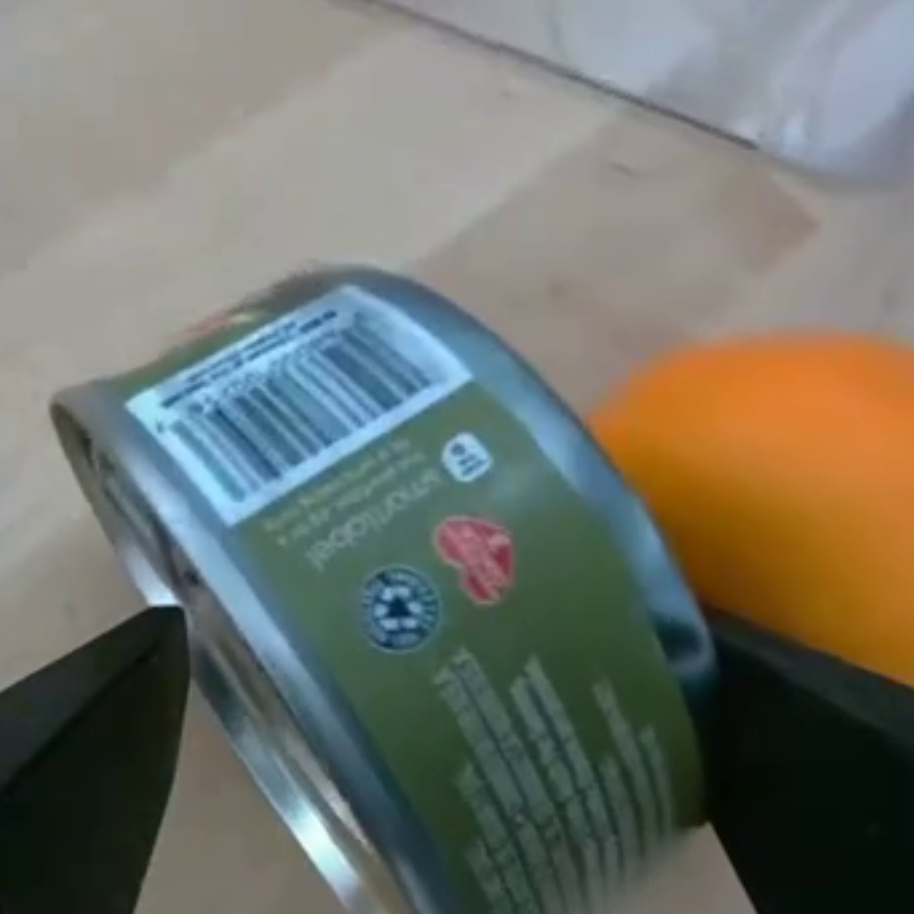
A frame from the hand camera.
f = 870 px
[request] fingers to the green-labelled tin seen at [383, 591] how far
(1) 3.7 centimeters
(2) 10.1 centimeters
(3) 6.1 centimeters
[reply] 1
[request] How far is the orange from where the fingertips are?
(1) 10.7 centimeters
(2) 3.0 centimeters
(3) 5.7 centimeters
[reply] 3
